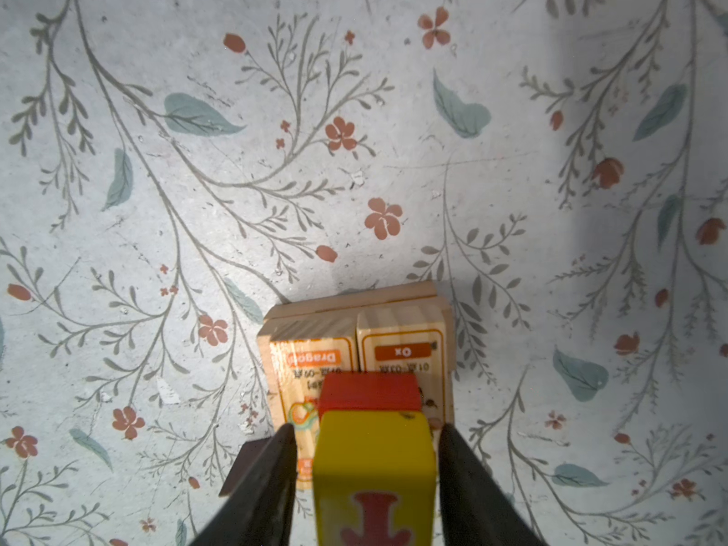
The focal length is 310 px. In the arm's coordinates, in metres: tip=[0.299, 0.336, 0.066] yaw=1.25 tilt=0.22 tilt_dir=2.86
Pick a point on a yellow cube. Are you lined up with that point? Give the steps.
Yellow cube: at (375, 453)
Spot straight below the gripper: (364, 441)
Gap right in the picture ≈ 0.003 m
Gap up in the picture ≈ 0.014 m, ignoring height (the point only appears below the landing spot because of the viewpoint)
Picture right, in the arm's axes = (cos(yaw), sin(yaw)) = (cos(1.25), sin(1.25)) = (0.315, 0.949)
Picture up, in the arm's axes = (-sin(yaw), cos(yaw)) = (-0.949, 0.315)
Move = gap right × picture right + gap up × picture up = 0.003 × (0.315, 0.949) + 0.014 × (-0.949, 0.315) = (-0.012, 0.007) m
Target = tip + move = (0.299, 0.336) + (-0.012, 0.007) = (0.287, 0.343) m
Length of the move = √((-0.012)² + 0.007²) = 0.014 m
Lined up (within 0.02 m)? 0.014 < 0.02, so yes
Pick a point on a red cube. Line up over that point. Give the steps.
Red cube: at (371, 392)
Spot straight below the gripper: (364, 441)
Gap right in the picture ≈ 0.002 m
Gap up in the picture ≈ 0.015 m
Picture right, in the arm's axes = (cos(yaw), sin(yaw)) = (cos(1.25), sin(1.25)) = (0.315, 0.949)
Picture up, in the arm's axes = (-sin(yaw), cos(yaw)) = (-0.949, 0.315)
Move = gap right × picture right + gap up × picture up = 0.002 × (0.315, 0.949) + 0.015 × (-0.949, 0.315) = (-0.014, 0.007) m
Target = tip + move = (0.299, 0.336) + (-0.014, 0.007) = (0.285, 0.343) m
Length of the move = √((-0.014)² + 0.007²) = 0.016 m
Lined up before moving (within 0.02 m)? 0.016 < 0.02, so yes
